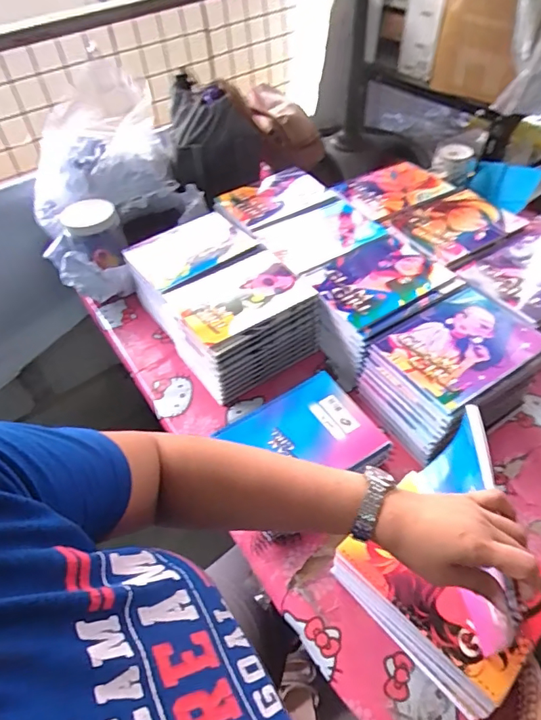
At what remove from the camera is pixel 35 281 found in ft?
3.523

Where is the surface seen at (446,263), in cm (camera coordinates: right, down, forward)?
(29.2, -16.0, 79.9)

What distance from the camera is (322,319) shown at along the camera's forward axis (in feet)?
2.601

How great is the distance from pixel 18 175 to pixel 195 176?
0.359 metres

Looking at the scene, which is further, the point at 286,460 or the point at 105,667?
the point at 286,460

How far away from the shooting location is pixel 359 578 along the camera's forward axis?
1.754 feet

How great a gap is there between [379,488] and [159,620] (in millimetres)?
210

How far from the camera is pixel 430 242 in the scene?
83.9 cm

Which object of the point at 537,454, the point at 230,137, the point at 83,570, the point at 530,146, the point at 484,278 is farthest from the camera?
the point at 530,146

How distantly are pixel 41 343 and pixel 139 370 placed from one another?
0.456 meters

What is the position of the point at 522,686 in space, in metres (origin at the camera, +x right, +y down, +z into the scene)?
(0.248, 0.322, 0.475)

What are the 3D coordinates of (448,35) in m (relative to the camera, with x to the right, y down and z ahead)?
(0.396, -0.722, 1.070)

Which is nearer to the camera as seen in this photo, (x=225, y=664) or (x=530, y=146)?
(x=225, y=664)

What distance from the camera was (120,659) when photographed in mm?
250

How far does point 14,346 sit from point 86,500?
0.941 meters

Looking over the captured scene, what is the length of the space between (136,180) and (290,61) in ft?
1.949

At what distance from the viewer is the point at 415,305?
28.78 inches

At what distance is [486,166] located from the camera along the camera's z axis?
1.117m

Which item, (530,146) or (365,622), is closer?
(365,622)

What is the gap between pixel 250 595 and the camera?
24.84 inches

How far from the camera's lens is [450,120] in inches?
62.86

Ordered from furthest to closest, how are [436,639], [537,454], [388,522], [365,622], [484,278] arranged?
[484,278]
[537,454]
[365,622]
[436,639]
[388,522]

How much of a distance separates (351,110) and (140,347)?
949 mm
